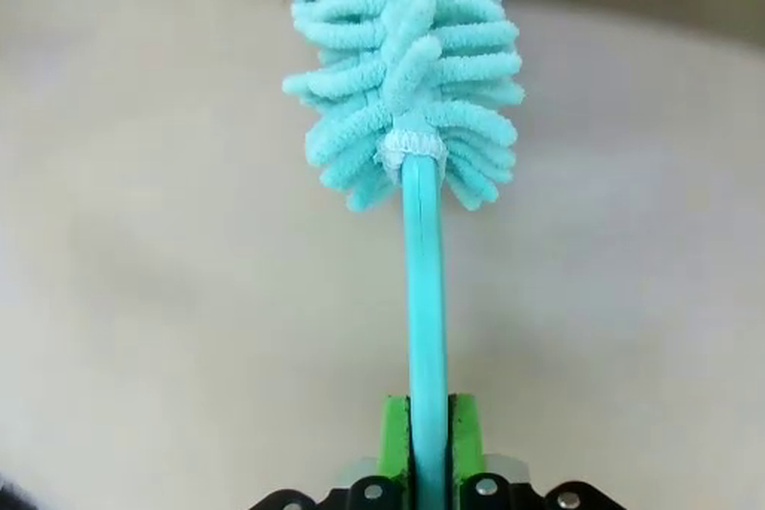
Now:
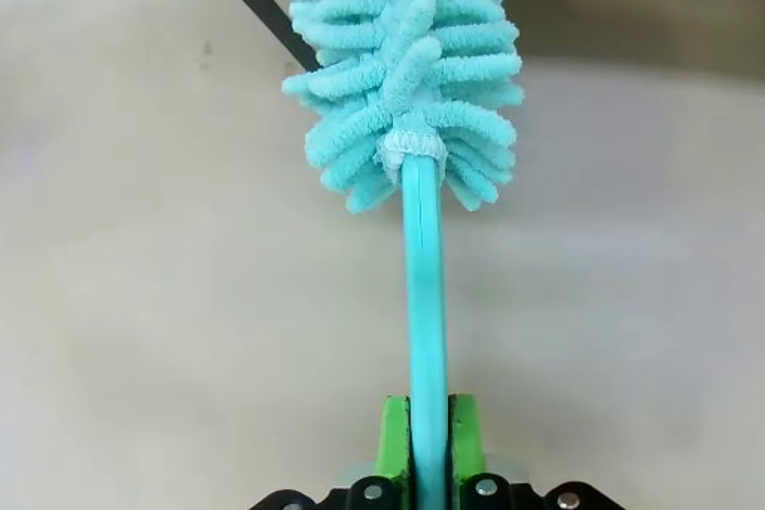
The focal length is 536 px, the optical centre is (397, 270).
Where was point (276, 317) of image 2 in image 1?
[257, 212]
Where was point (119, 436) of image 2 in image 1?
[110, 319]
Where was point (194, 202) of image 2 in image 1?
[194, 108]
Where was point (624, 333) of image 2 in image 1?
[568, 252]
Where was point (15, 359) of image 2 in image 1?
[22, 249]
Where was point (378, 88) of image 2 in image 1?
moved
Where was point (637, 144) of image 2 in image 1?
[597, 82]
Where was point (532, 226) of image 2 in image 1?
hidden
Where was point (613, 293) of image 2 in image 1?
[562, 214]
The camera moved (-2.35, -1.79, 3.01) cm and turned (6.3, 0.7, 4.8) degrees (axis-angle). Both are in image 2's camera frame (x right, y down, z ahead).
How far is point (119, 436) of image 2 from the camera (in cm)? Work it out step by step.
Same point in image 1: (110, 319)
Lens distortion: too large to triangulate
Depth ≈ 29.7 cm
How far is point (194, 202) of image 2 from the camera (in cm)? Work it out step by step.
Same point in image 1: (194, 108)
Lens distortion: too large to triangulate
Depth ≈ 29.1 cm
